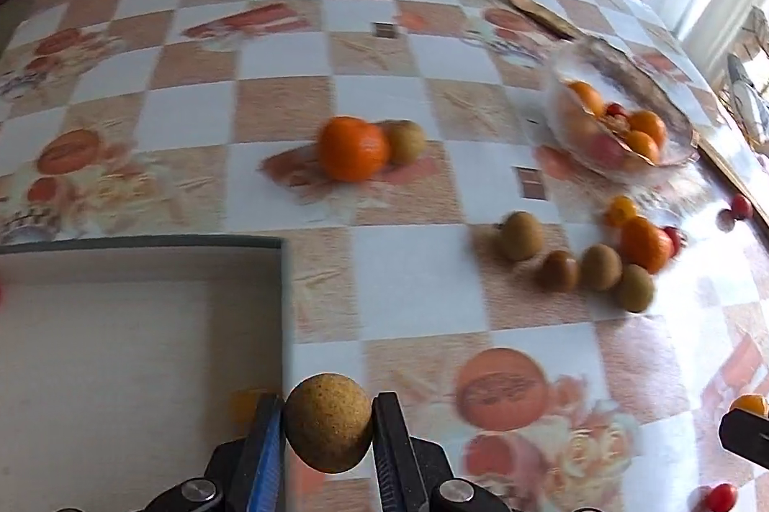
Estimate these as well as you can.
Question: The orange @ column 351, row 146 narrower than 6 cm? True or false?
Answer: True

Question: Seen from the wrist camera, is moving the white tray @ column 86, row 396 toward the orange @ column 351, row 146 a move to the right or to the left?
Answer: Right

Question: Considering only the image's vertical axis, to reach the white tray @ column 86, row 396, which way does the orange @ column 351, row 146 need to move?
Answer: Down

